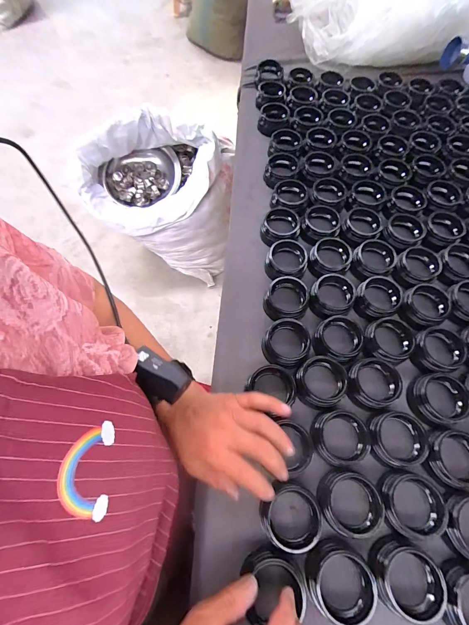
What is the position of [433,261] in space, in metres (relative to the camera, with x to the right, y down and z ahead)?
(0.313, -0.080, 0.470)

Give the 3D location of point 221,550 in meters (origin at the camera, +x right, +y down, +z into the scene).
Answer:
(-0.014, 0.264, 0.331)

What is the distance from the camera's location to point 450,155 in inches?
23.52

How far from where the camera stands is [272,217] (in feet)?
1.694

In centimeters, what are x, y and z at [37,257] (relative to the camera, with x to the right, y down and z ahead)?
(-18.2, -5.1, 27.7)

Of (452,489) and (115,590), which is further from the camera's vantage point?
(452,489)

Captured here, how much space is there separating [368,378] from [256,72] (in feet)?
2.629

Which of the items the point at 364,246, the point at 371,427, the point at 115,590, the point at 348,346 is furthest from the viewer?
the point at 364,246

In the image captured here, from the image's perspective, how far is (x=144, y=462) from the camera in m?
0.262

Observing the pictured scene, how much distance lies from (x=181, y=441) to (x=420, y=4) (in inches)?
39.63

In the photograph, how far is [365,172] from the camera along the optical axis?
566 millimetres

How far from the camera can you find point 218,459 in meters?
0.297

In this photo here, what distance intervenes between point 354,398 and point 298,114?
599 mm

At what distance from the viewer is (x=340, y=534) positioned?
1.110 ft

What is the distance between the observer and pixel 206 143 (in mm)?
1122

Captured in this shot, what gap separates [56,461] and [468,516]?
1.484ft

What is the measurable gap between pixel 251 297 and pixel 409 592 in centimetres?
39.7

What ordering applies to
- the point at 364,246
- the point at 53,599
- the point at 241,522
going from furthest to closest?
1. the point at 364,246
2. the point at 241,522
3. the point at 53,599

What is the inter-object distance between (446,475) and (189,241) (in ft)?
3.654

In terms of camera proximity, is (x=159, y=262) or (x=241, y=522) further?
(x=159, y=262)

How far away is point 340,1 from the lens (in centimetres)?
72.3

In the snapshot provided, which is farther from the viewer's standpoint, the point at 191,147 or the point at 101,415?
the point at 191,147

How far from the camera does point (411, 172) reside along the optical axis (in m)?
0.562
